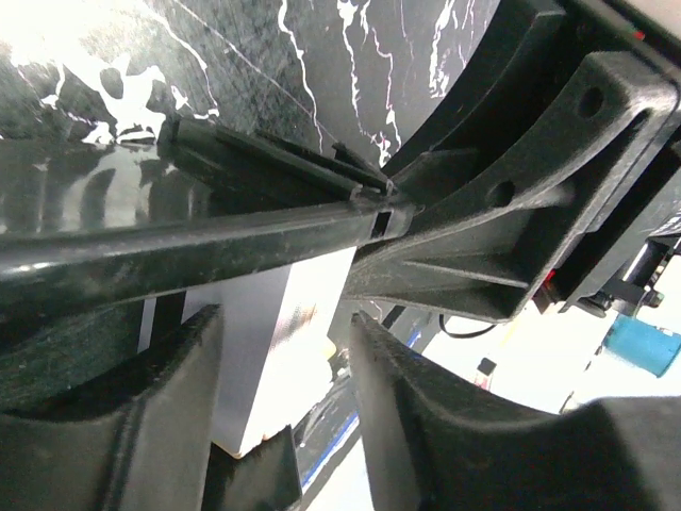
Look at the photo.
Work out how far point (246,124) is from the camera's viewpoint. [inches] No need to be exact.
Around 7 in.

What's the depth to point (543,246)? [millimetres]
Around 160 mm.

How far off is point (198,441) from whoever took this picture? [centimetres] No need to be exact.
Around 10 cm.

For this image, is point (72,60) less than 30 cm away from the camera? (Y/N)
Y.

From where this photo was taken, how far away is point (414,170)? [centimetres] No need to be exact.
Around 17 cm.

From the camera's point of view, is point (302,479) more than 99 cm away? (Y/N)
N.

